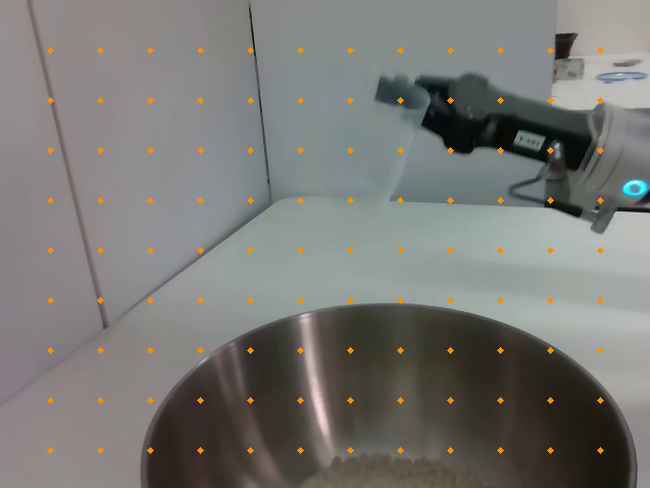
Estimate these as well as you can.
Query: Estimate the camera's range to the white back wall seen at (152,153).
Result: The camera is 64.3 cm from the white back wall seen at (152,153).
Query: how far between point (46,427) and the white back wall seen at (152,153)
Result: I'd say 29.7 cm.
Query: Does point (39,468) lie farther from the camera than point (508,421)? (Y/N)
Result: Y.
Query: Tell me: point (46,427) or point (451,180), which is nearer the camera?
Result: I'd say point (46,427).
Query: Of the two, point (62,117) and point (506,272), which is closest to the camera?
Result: Point (62,117), it seems.
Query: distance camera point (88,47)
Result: Around 54.1 cm.
